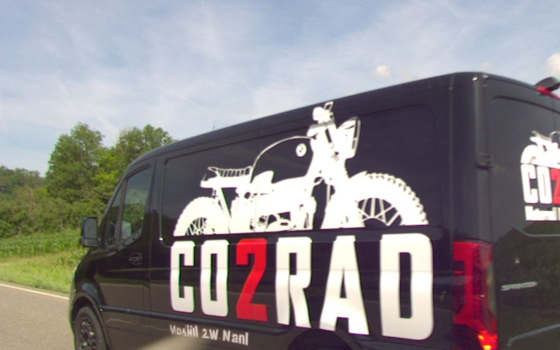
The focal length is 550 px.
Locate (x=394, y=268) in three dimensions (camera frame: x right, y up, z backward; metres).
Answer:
(0.64, -0.50, -2.99)

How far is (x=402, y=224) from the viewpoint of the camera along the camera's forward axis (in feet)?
9.92

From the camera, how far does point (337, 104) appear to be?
12.0 ft

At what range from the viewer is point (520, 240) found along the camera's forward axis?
8.03 feet

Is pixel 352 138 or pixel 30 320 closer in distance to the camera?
pixel 352 138

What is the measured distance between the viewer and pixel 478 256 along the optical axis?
2.59m

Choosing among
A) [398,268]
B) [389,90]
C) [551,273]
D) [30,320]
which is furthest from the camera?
[30,320]

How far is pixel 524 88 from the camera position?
2597 millimetres

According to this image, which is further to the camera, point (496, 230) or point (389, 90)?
point (389, 90)

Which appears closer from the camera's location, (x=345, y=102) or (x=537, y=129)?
(x=537, y=129)

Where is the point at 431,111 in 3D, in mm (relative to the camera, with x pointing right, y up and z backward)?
(859, 354, -3067)

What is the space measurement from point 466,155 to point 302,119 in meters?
1.33

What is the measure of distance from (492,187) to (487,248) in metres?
0.30

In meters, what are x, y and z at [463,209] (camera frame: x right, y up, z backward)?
(0.95, -0.16, -2.74)

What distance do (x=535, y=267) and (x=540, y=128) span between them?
641mm

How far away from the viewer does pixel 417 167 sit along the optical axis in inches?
118

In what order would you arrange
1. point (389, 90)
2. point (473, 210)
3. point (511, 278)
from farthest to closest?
1. point (389, 90)
2. point (473, 210)
3. point (511, 278)

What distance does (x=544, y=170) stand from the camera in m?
2.44

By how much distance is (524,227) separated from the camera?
2419mm

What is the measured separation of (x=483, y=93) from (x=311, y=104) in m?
1.22

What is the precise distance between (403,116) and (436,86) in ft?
0.79

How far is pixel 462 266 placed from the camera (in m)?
2.67

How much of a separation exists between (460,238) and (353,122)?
3.31 feet
